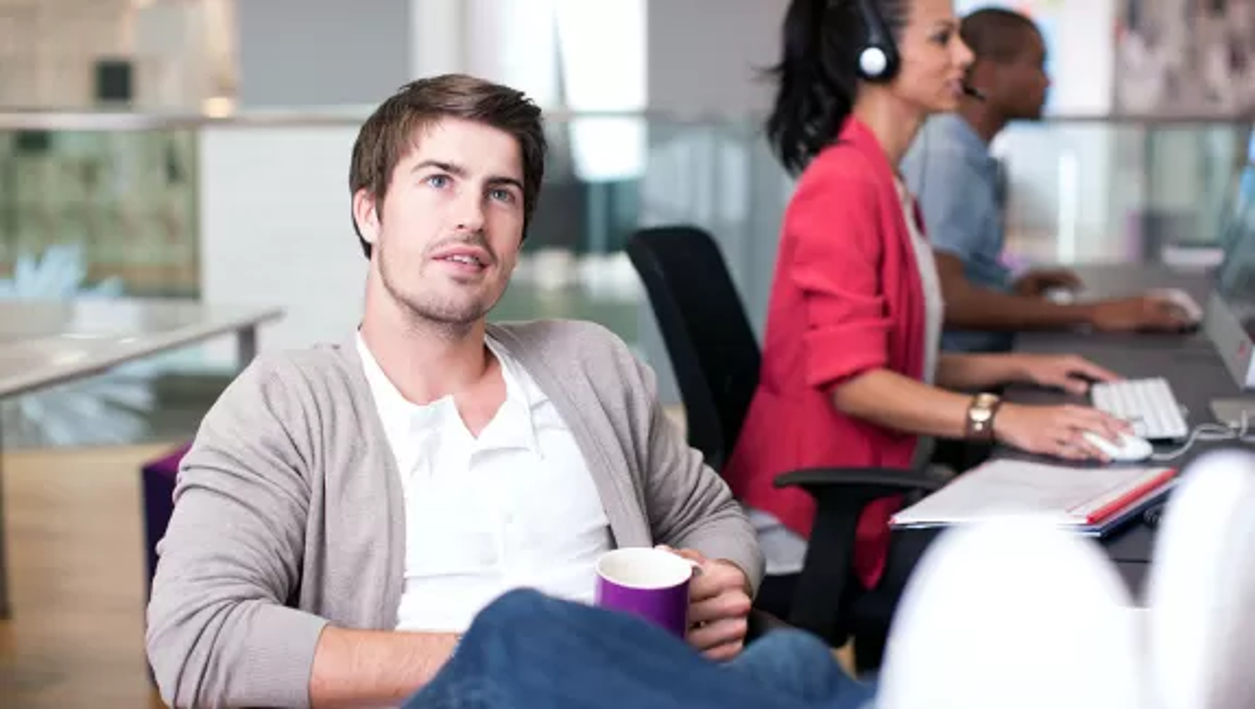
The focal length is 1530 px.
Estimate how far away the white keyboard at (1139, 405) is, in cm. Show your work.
Edge pixels: (1096, 408), (1183, 408)
True size: about 13.1 cm
Apparent size = 1183 - 1096 = 87 px
Depth = focal length * true size / apparent size = 1530 * 13.1 / 87 = 230.4 cm
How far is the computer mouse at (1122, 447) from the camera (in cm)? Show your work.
Edge pixels: (1090, 444), (1151, 444)
True size: about 7.9 cm
Apparent size = 1151 - 1090 = 61 px
Depth = focal length * true size / apparent size = 1530 * 7.9 / 61 = 198.1 cm
